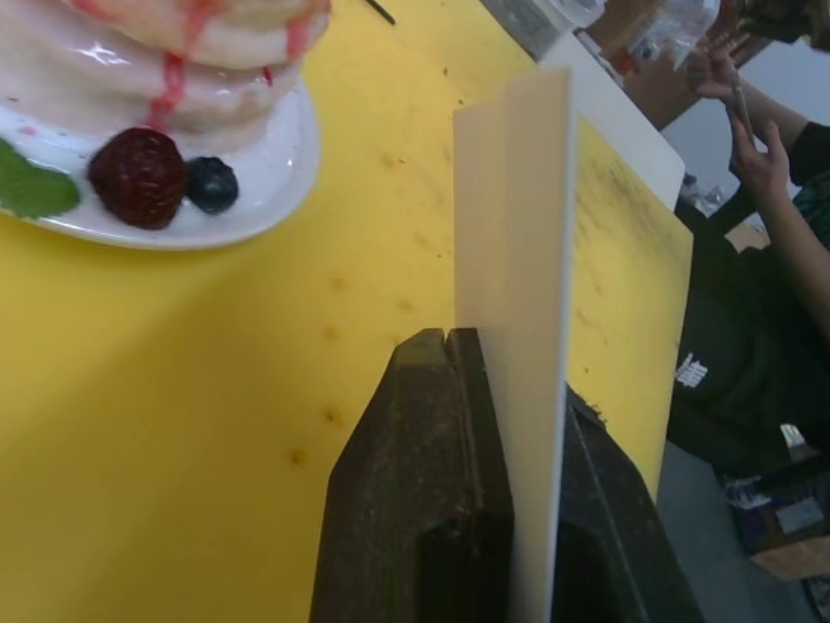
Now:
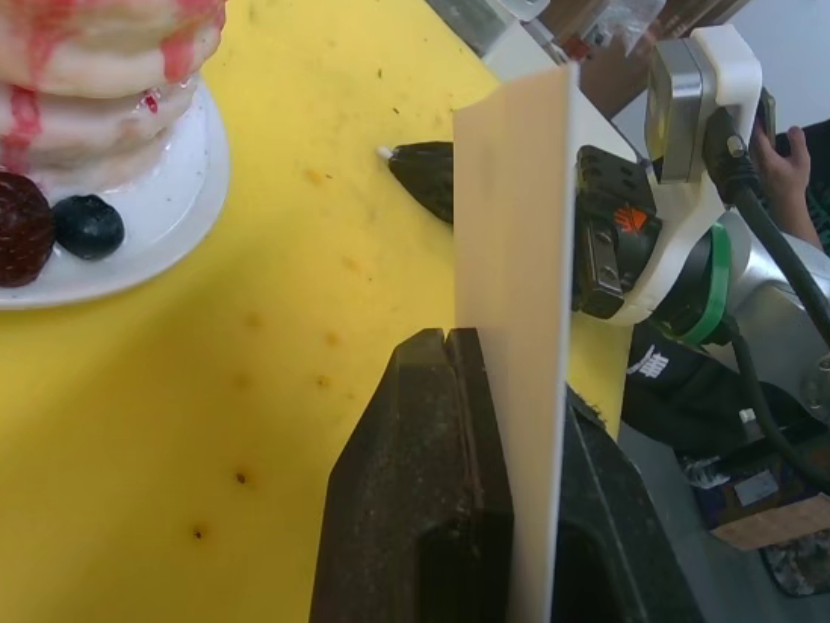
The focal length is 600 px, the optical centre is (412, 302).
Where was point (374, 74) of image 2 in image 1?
[440, 73]
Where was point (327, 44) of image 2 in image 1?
[398, 43]
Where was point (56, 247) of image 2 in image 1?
[185, 199]
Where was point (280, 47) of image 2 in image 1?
[357, 43]
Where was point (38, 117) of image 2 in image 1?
[183, 84]
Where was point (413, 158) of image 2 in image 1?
hidden
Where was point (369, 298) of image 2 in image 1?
[439, 273]
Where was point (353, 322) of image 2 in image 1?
[425, 292]
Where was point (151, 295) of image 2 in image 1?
[255, 252]
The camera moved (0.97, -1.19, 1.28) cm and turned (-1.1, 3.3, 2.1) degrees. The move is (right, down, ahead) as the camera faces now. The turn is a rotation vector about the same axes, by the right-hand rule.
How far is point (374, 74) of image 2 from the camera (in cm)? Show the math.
In image 1: (440, 73)
Lens distortion: small
Without the rotation = (440, 73) rotated by (1.1, -3.3, -2.1) degrees = (397, 60)
Shift in x = 397 - 374 = 23 px
Pixels from centre = 397 - 412 = -15 px
Depth = (focal length × move right - pixels from centre × move ahead) / shift = (600 × 0.97 - (-15) × 1.28) / 23 = (582 - (-19.2)) / 23 = 601.2 / 23 = 26.1 cm
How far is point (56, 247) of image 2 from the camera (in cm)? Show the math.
In image 1: (185, 199)
Lens distortion: small
Without the rotation = (185, 199) rotated by (1.1, -3.3, -2.1) degrees = (140, 194)
Shift in x = 140 - 56 = 84 px
Pixels from centre = 140 - 412 = -272 px
Depth = (focal length × move right - pixels from centre × move ahead) / shift = (600 × 0.97 - (-272) × 1.28) / 84 = (582 - (-348.16)) / 84 = 930.16 / 84 = 11.1 cm
